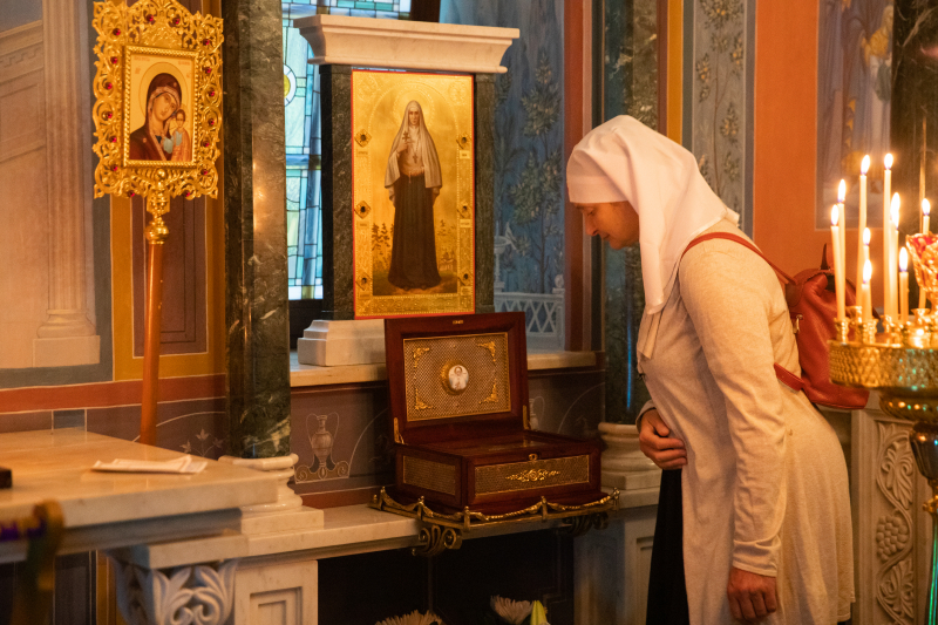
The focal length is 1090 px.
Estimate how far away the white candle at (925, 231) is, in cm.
184.5
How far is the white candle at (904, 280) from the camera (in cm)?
170.5
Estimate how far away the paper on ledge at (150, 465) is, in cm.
271.1
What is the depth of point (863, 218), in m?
1.758
